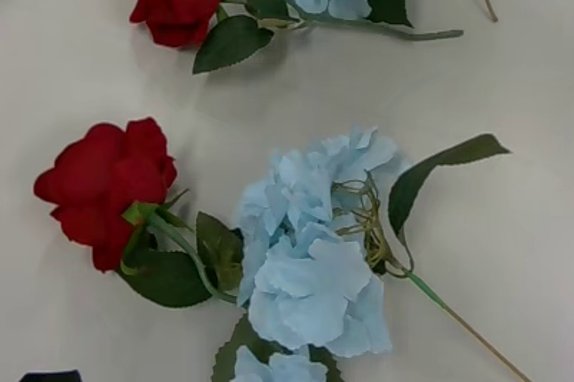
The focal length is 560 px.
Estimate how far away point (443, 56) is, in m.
0.540
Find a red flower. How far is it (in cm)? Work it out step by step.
Position in the image: (92, 185)
Edges: (65, 232), (165, 140)
Size in pixels = sqrt((165 - 65)^2 + (232 - 140)^2) = 136 px
True size: about 8.1 cm
Depth = focal length * true size / size in pixels = 560 * 8.1 / 136 = 33.4 cm
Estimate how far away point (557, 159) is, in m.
0.525
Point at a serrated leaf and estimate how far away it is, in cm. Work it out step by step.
Position in the image: (236, 39)
Edges: (194, 59), (260, 26)
Size in pixels = sqrt((260 - 194)^2 + (59 - 26)^2) = 74 px
True size: about 5.6 cm
Depth = focal length * true size / size in pixels = 560 * 5.6 / 74 = 42.4 cm
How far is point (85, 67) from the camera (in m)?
0.421
